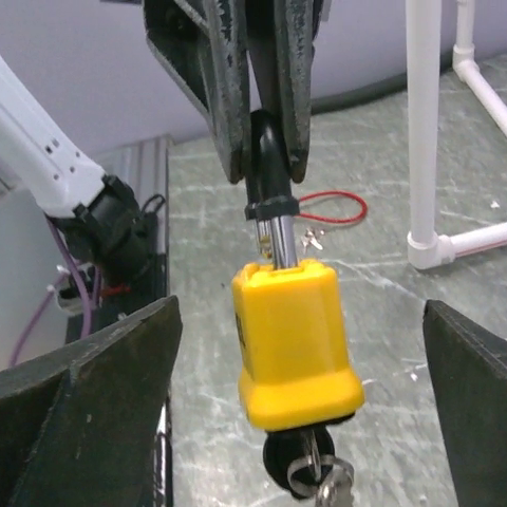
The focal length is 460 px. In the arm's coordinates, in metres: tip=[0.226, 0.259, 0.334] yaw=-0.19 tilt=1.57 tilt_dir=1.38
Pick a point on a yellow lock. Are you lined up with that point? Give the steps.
Yellow lock: at (298, 380)
Where the gripper would land if lowered vertically: (300, 308)
Gap right in the image ≈ 0.005 m
Gap up in the image ≈ -0.037 m
Image right, in the arm's axes = (cos(yaw), sin(yaw)) = (cos(-0.19), sin(-0.19)) = (0.982, -0.189)
Image up, in the arm's axes = (-sin(yaw), cos(yaw)) = (0.189, 0.982)
Move = gap right × image right + gap up × image up = 0.005 × (0.982, -0.189) + (-0.037) × (0.189, 0.982) = (-0.002, -0.037) m
New position = tip + move = (0.226, 0.259) + (-0.002, -0.037) = (0.224, 0.222) m
Distance to move = √((-0.002)² + (-0.037)²) = 0.037 m
Lined up (within 0.02 m)? 0.037 ≥ 0.02, so no
